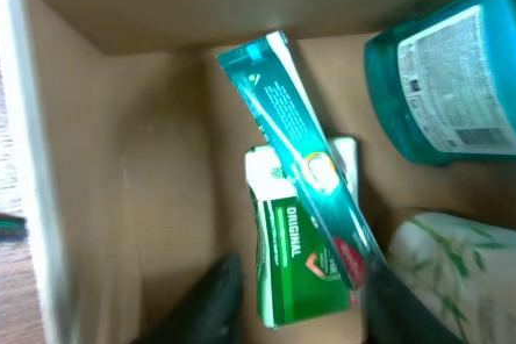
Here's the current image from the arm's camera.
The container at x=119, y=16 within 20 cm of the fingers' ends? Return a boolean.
true
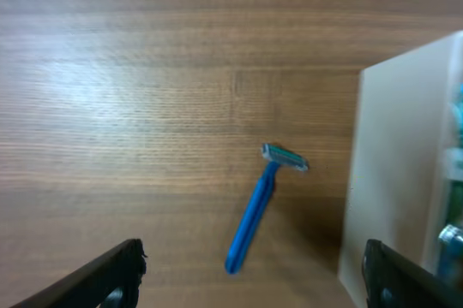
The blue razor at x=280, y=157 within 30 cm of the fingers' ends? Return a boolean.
true
